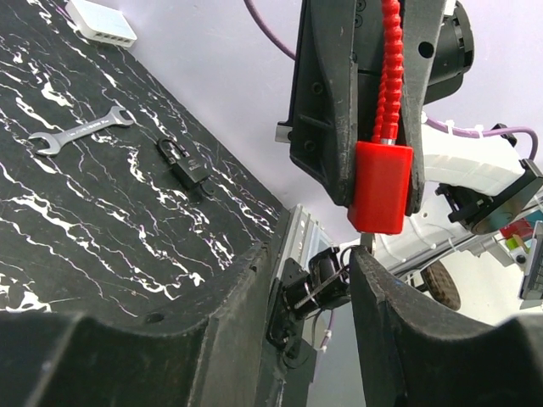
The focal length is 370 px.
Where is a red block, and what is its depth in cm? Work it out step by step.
Location: (377, 211)
Endpoints: (374, 232), (385, 145)
Size in pixels = sqrt((385 - 374)^2 + (232 - 145)^2) = 88 px
Real size: about 3.0 cm
Distance from the camera = focal length * real size / size in pixels = 370 * 3.0 / 88 = 12.6 cm
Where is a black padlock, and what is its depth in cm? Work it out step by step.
Location: (189, 170)
Endpoints: (162, 138), (209, 195)
Size in pixels = sqrt((209 - 162)^2 + (195 - 138)^2) = 74 px
Real size: about 13.0 cm
Distance from the camera = focal length * real size / size in pixels = 370 * 13.0 / 74 = 65.0 cm
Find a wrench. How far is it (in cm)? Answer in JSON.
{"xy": [57, 140], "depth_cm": 47.0}
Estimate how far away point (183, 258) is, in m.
0.540
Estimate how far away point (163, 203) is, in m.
0.563
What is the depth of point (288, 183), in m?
0.869
